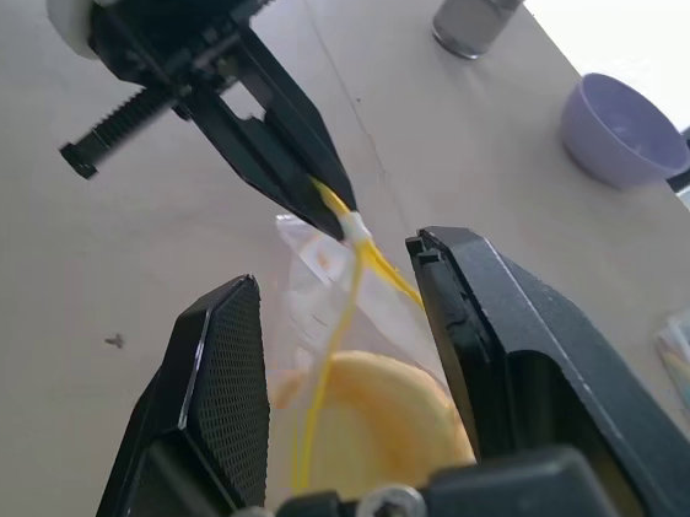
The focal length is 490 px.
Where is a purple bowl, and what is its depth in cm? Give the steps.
Pixel: (614, 155)
Opposite edges: (570, 98), (668, 176)
Size in the image = √((668 − 570)² + (176 − 98)²) = 125 px
Real size ≈ 11.9 cm
Depth = focal length × real size ÷ size in the image = 490 × 11.9 ÷ 125 = 46.6 cm
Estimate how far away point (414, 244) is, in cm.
9.1
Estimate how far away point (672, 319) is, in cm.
43.7
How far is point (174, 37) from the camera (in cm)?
14.4
